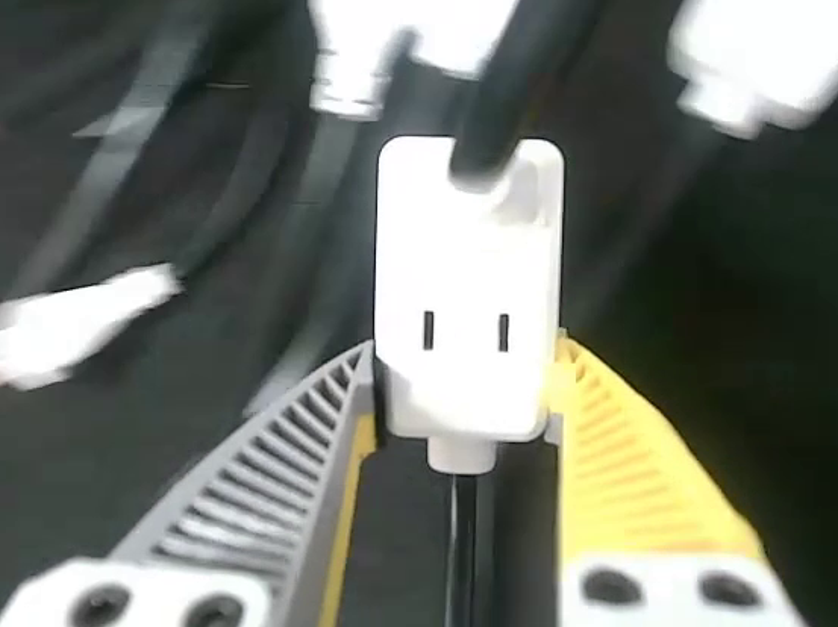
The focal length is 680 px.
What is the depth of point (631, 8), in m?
0.175
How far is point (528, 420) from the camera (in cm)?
12.0
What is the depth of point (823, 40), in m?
0.147
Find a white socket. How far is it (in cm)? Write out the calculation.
Position in the image: (469, 268)
Edge pixels: (374, 302), (558, 308)
Size in pixels = sqrt((558 - 374)^2 + (308 - 302)^2) = 184 px
Physical size: about 3.2 cm
Distance = focal length * physical size / size in pixels = 680 * 3.2 / 184 = 11.8 cm
